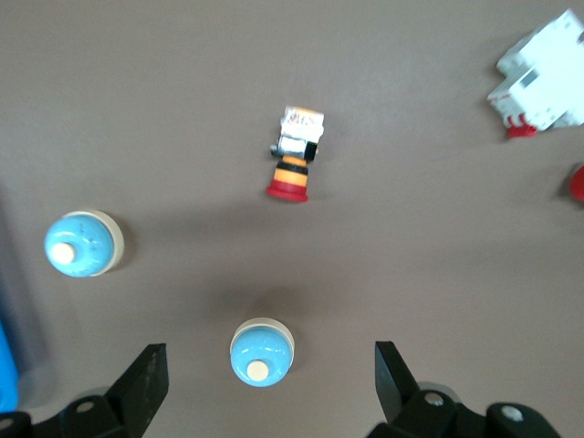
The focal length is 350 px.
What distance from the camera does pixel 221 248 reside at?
33.9cm

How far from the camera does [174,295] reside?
0.351 m

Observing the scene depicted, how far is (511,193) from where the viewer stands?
1.041ft

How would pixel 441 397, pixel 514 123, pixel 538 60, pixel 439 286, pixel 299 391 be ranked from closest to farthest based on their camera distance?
pixel 441 397, pixel 538 60, pixel 514 123, pixel 439 286, pixel 299 391

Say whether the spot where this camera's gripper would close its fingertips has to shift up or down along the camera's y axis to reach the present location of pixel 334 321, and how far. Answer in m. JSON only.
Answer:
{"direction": "down", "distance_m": 0.040}

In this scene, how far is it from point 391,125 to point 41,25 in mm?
319

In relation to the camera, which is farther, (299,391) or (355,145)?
(299,391)

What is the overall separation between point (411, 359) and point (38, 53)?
45.2 centimetres

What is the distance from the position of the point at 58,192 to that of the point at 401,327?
35.6cm

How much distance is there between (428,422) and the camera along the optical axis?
0.309 feet

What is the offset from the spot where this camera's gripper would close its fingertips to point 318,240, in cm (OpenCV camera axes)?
(3.3, -4.1, 17.0)

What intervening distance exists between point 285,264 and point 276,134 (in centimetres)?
12.1

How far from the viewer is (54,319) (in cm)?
36.2

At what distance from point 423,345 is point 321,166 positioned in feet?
0.669

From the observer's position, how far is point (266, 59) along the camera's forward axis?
305mm

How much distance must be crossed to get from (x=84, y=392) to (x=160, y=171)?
25.8cm

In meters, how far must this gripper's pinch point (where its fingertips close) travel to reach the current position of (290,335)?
0.193

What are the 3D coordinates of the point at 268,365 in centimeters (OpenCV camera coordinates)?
(-2.3, 13.1, 31.8)

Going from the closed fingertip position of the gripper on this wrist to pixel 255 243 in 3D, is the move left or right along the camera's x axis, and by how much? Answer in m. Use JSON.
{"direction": "left", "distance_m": 0.025}

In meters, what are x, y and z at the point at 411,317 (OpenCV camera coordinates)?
(0.114, 0.094, 0.344)

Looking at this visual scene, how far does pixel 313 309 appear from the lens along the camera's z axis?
1.140 feet

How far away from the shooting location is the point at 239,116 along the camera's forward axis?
0.315m

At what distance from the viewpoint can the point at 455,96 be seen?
0.304m

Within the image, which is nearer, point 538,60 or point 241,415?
point 538,60

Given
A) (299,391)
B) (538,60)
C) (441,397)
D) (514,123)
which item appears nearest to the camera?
(441,397)

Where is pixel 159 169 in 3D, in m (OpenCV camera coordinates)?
(-0.125, -0.048, 0.327)

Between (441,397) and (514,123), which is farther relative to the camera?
(514,123)
